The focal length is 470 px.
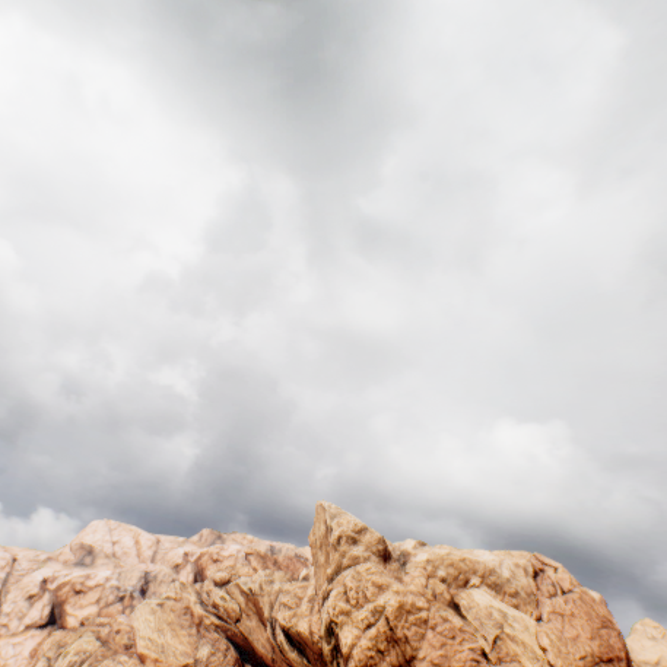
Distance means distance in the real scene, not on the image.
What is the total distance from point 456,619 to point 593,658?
18805 mm

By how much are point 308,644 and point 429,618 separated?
27.2 metres

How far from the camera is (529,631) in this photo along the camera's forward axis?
69645 millimetres

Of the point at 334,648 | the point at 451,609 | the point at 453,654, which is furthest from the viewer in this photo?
the point at 451,609

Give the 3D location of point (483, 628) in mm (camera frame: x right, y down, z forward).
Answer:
(19589, 41351, 66398)

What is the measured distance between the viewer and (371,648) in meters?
60.1

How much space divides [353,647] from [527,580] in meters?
35.5

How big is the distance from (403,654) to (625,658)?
31557 millimetres

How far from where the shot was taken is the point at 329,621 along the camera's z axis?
216 feet

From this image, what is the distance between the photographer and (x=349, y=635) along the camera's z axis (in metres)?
61.6

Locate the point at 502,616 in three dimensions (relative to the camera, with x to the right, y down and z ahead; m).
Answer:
(23.31, 41.88, 70.15)

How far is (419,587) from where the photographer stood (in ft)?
228

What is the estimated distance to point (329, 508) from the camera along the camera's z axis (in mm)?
80468

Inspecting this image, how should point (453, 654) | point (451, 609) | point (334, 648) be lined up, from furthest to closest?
point (451, 609)
point (334, 648)
point (453, 654)

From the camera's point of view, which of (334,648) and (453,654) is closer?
(453,654)

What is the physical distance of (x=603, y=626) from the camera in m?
69.3

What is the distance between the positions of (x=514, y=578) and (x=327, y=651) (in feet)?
109

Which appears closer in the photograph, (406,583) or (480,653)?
(480,653)

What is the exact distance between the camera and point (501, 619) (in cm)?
6921

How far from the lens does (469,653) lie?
6073 cm

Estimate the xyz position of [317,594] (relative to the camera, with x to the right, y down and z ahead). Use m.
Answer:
(-3.39, 45.11, 78.39)

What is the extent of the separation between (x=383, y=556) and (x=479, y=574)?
15.0 metres
